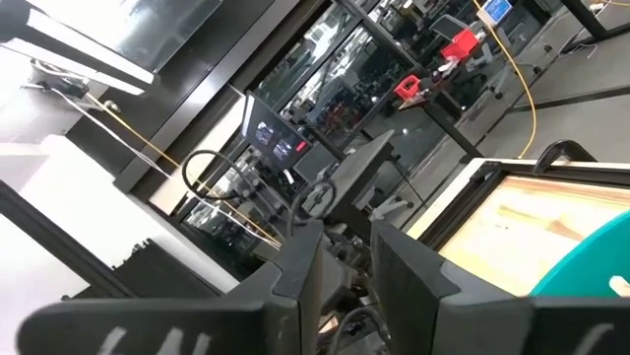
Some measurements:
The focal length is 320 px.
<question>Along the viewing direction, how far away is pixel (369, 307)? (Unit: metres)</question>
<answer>0.3</answer>
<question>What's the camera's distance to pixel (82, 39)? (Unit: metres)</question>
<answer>1.6</answer>
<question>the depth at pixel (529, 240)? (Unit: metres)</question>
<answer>0.5</answer>
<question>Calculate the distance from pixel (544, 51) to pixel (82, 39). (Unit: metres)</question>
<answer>3.8</answer>
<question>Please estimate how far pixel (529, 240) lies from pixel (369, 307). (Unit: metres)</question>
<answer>0.3</answer>
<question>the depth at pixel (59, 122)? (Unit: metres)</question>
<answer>3.1</answer>
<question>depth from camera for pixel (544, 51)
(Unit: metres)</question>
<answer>3.1</answer>
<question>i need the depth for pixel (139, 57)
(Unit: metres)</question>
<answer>2.8</answer>
